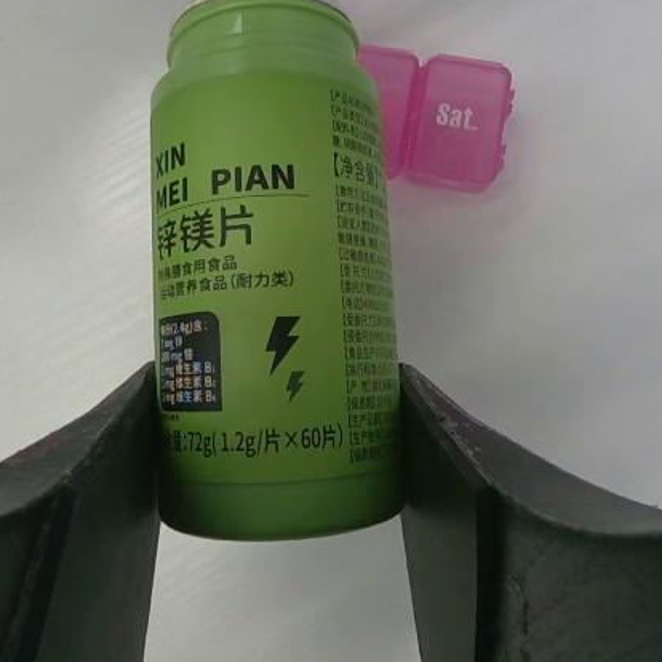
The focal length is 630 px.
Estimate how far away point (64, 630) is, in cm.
7.6
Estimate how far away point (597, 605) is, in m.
0.05
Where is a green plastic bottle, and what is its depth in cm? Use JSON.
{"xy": [272, 247], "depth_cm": 10.8}
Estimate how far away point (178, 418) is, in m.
0.11
